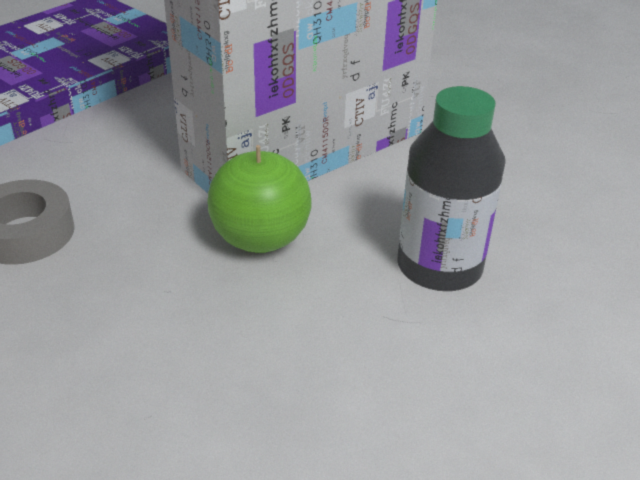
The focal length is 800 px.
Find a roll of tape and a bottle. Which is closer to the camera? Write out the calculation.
Roll of tape: pixel (37, 231), depth: about 45.6 cm
Bottle: pixel (451, 193), depth: about 41.1 cm
Comparison: 41.1 < 45.6
Closer to the camera: bottle
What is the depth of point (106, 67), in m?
0.605
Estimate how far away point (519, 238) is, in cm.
49.2
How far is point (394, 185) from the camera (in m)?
0.533
